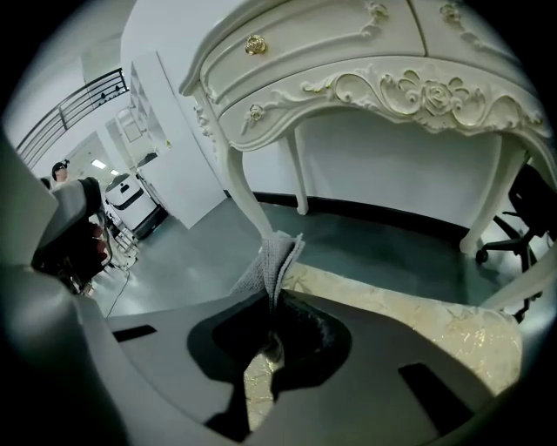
1. How far does the point at (195, 241) sit from the point at (365, 243), in cm?
Roughly 129.1 cm.
2. From the camera, how far is the point at (191, 147), in cm?
Somewhere near 104.3 cm.
3. Less than 70 cm between the lens and the point at (217, 172)? True or false?
false
4. Which one is farther, camera-wise: the point at (195, 241) or the point at (280, 222)?
The point at (195, 241) sits farther back.
5. Please tell me the depth of the point at (365, 243) as seen from the camera. (in cm)
57.5 cm, roughly.
6. Estimate depth: the point at (344, 162). (in cm)
Its depth is about 53.7 cm.
